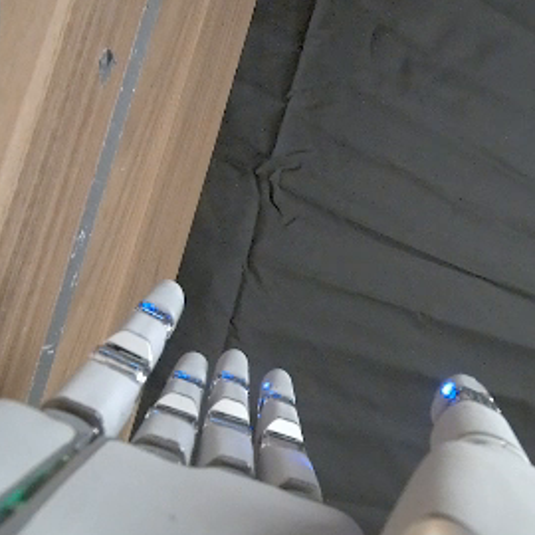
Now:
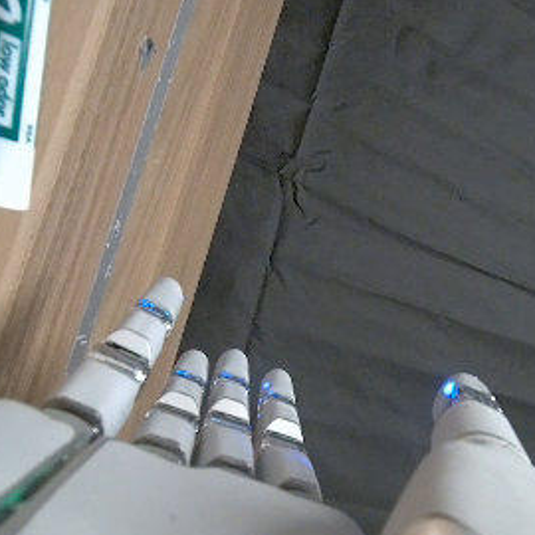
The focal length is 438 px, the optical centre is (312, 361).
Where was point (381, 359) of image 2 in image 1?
[359, 357]
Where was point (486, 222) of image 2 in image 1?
[461, 220]
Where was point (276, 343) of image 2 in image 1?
[255, 343]
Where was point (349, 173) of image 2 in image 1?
[326, 172]
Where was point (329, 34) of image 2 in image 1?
[304, 33]
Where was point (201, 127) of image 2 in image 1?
[170, 132]
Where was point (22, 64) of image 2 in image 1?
out of view
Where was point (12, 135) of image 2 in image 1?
out of view
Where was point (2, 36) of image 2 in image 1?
out of view
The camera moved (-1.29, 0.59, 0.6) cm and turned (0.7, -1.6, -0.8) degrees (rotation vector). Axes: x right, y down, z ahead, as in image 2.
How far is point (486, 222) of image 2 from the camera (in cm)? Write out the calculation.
Match in image 1: (461, 220)
Lens distortion: small, but non-square pixels can throw off triangulation
Depth ~ 71.6 cm
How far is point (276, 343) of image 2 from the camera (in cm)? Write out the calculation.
Match in image 1: (255, 343)
Lens distortion: small
Corrected for the turn = (255, 343) rotated by (-0.7, 1.6, 0.8) degrees = (268, 348)
Parallax in x = 268 - 276 = -8 px, too small to triangulate
Depth ~ 62.7 cm
